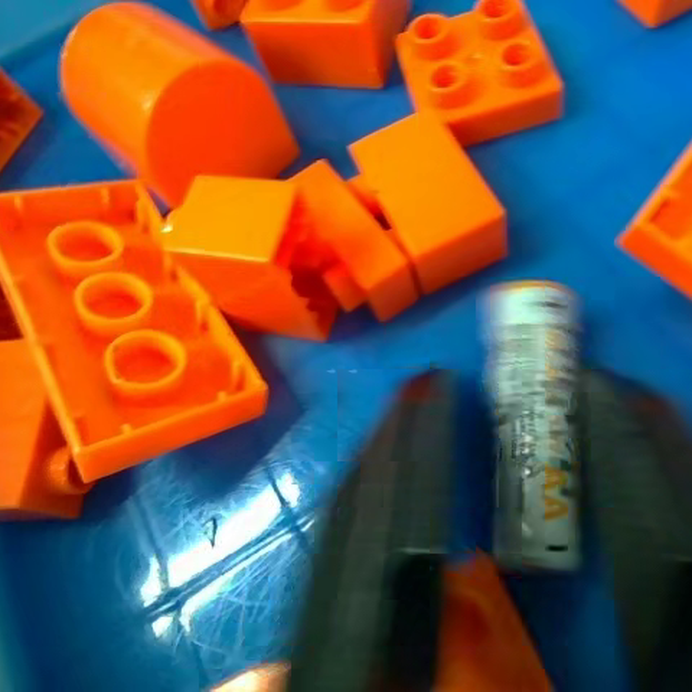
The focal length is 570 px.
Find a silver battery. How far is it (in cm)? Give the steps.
Position in the image: (532, 418)
Edges: (530, 280), (532, 568)
Size in pixels = √((532 - 530)² + (568 - 280)²) = 288 px
Real size ≈ 4.8 cm
Distance from the camera = focal length · real size / size in pixels = 570 · 4.8 / 288 = 9.5 cm
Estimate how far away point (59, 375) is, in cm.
9.0
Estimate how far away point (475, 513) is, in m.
0.093
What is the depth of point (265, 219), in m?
0.090
